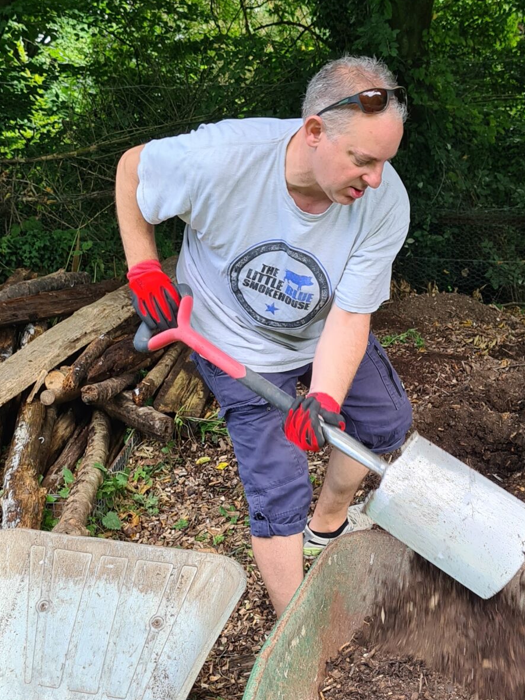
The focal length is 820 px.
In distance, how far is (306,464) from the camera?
2720mm

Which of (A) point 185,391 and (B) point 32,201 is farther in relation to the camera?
(B) point 32,201

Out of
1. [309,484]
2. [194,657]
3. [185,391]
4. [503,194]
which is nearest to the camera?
[194,657]

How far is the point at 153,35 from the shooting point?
24.5ft

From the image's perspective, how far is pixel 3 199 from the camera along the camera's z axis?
668 centimetres

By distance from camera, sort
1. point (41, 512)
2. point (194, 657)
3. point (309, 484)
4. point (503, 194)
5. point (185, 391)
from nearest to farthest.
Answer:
1. point (194, 657)
2. point (309, 484)
3. point (41, 512)
4. point (185, 391)
5. point (503, 194)

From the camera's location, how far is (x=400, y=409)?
3007 mm

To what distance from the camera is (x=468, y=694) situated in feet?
7.25

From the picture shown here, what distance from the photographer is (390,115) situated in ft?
7.05

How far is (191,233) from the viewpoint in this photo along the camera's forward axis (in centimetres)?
274

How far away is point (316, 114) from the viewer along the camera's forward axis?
2.24 m

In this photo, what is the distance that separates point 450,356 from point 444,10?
4599mm

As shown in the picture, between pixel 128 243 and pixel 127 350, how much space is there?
1968 mm

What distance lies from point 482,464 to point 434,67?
12.4 ft

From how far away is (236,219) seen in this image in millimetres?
2503

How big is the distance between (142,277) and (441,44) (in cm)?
576

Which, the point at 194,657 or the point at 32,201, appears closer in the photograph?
the point at 194,657

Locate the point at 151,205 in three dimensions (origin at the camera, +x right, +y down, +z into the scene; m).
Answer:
(-0.32, -0.43, 2.54)

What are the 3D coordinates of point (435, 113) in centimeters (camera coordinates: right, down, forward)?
(136, -184, 644)

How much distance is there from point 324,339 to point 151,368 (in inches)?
87.1

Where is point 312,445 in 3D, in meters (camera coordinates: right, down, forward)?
(0.15, 0.28, 2.43)

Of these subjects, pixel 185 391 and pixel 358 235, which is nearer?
pixel 358 235

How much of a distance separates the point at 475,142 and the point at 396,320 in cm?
184
